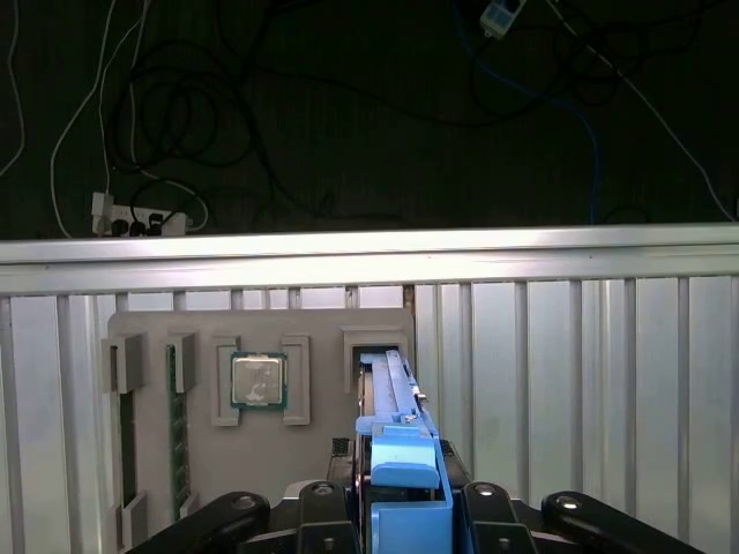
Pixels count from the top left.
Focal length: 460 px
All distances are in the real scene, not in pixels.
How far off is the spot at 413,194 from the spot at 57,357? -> roughly 93.6 centimeters
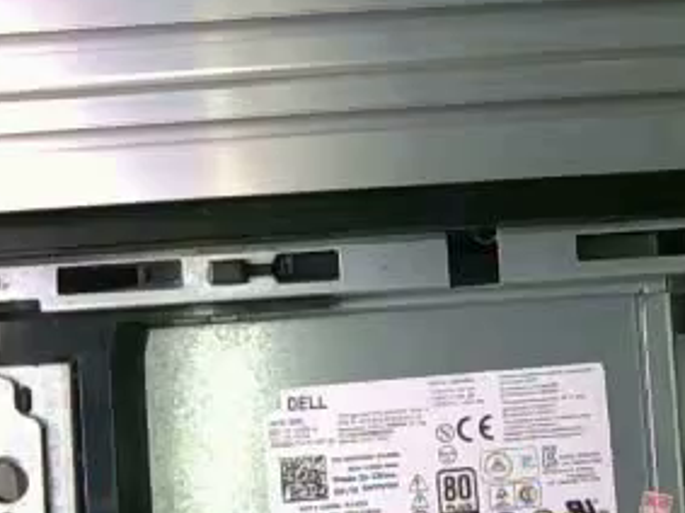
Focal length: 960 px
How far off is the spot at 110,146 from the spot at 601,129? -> roughly 19.4 centimeters
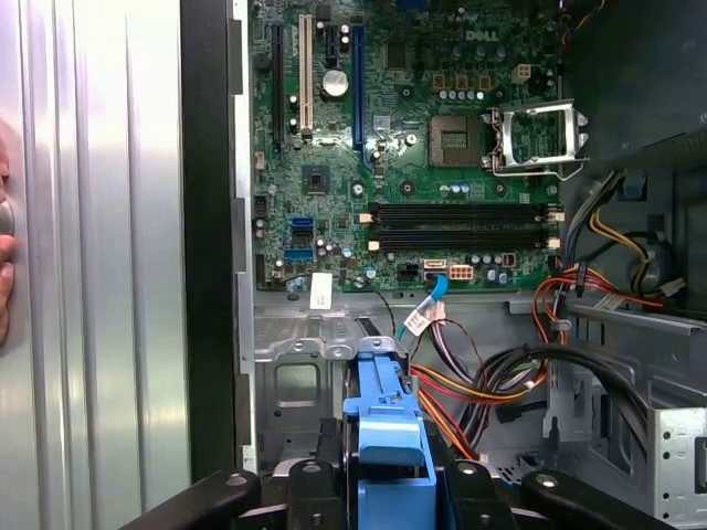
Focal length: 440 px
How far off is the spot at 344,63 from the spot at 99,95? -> roughly 19.4 centimeters
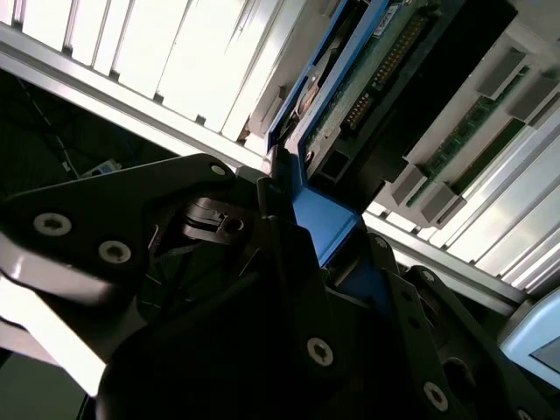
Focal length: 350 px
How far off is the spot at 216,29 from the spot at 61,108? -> roughly 111.0 centimeters
